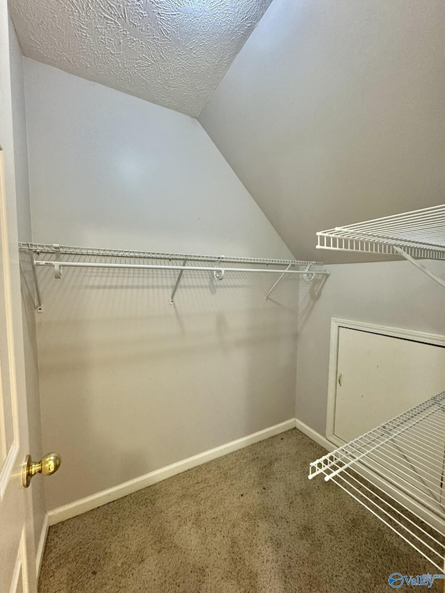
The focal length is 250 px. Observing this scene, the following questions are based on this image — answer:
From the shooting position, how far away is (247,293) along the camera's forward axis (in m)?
1.96

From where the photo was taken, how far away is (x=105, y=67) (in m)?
1.25

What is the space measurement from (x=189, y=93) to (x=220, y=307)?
4.36 feet

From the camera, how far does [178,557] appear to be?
1.25 m

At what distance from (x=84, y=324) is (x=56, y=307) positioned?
6.4 inches

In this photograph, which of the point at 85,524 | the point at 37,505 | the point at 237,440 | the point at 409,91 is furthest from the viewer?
the point at 237,440

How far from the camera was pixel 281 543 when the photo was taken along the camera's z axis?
1313 millimetres

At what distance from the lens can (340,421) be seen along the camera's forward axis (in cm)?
193

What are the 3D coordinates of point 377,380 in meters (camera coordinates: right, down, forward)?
(1.06, 0.58, 1.70)

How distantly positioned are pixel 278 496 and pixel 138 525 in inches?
33.5

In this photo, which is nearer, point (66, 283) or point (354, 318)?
point (66, 283)

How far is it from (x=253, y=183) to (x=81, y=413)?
1829 mm

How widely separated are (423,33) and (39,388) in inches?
84.6

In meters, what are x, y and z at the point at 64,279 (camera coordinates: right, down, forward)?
(-0.85, -0.09, 1.34)

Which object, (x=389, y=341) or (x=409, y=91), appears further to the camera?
(x=389, y=341)

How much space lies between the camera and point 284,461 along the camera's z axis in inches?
74.0

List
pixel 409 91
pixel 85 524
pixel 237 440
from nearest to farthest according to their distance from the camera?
1. pixel 409 91
2. pixel 85 524
3. pixel 237 440

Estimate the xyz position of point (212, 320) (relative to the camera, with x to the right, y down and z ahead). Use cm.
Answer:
(-7, 17, 182)

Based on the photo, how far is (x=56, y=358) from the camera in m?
1.35

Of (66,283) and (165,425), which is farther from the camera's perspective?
(165,425)

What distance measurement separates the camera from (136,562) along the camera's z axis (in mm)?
1229

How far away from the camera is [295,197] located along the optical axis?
5.25 feet

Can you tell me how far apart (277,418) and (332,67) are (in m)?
2.34
